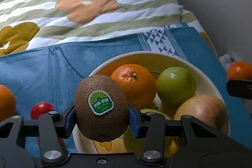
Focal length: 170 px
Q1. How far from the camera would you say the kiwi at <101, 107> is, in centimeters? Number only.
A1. 12.2

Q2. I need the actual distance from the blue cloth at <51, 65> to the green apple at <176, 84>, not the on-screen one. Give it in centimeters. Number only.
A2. 19.1

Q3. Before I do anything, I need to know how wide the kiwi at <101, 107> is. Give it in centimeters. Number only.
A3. 4.1

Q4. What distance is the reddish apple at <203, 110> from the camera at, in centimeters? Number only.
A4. 14.0

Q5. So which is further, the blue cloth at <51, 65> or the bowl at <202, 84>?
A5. blue cloth

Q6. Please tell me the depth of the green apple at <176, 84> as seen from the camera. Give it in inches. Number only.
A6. 7.4

